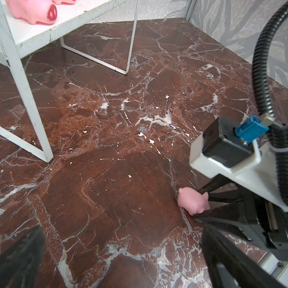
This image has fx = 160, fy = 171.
How far away does the shelf leg @ (22, 75) sit from the point where this was shot? No need to be exact. Don't use digits.
One hundred thirty-three millimetres.
The spot at (4, 274) or the spot at (251, 145), which one's closer?
The spot at (4, 274).
How far would I have to move to get from the spot at (108, 129) to the shelf leg @ (22, 75) in a straight line? No need to be exact. Don't use digits.
One hundred eighty millimetres.
Not the pixel distance, the real one: how far is the spot at (287, 95) from the spot at (251, 145)? No need to be exact. Don't use digits.
Five hundred thirty-two millimetres.
the spot at (108, 129) further than 210 millimetres from cam
True or false?
True.
